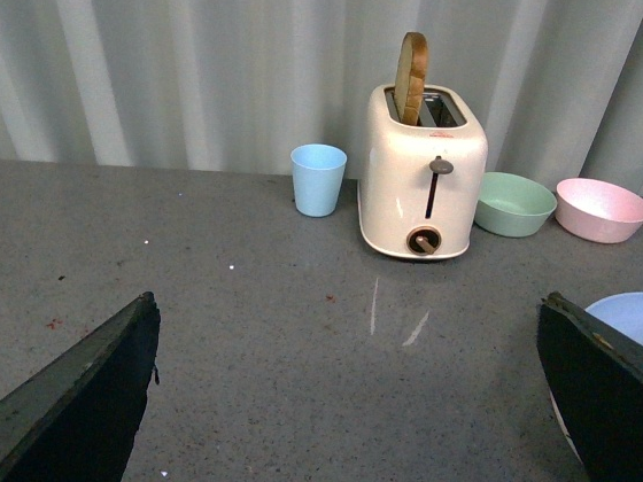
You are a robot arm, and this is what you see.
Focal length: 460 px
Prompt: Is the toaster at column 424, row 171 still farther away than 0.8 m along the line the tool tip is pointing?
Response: no

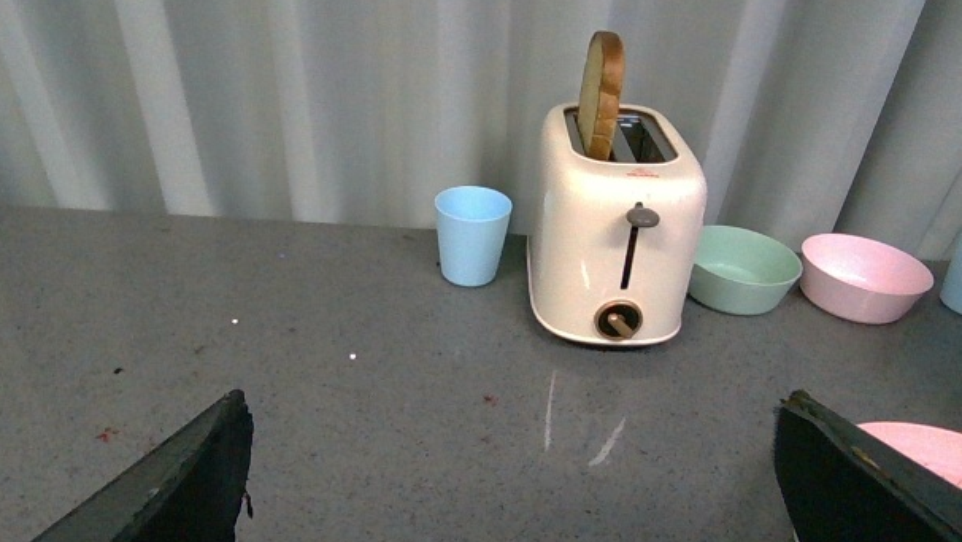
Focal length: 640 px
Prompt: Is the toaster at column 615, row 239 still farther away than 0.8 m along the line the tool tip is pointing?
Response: no

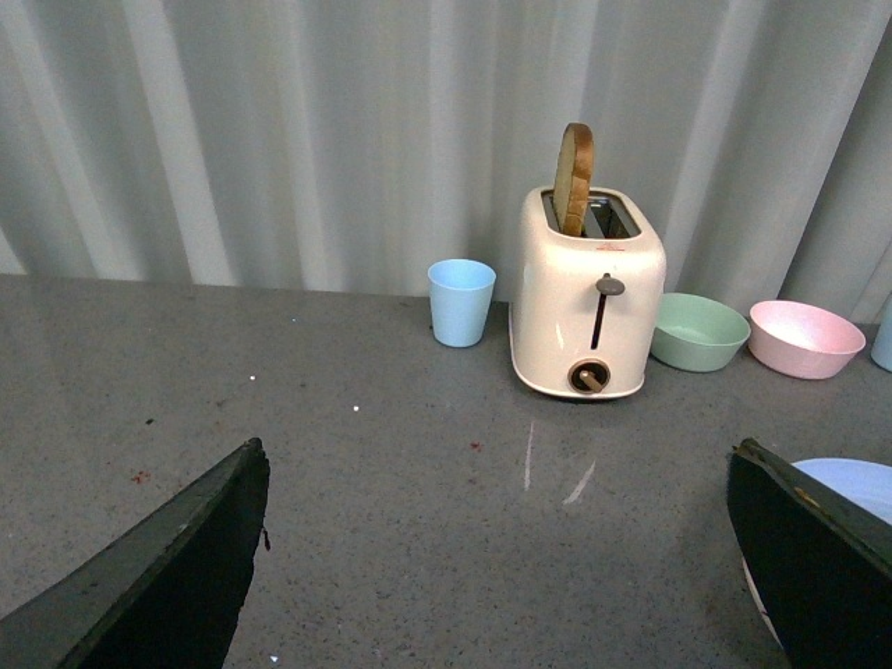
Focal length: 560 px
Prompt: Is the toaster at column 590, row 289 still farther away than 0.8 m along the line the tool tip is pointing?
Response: no

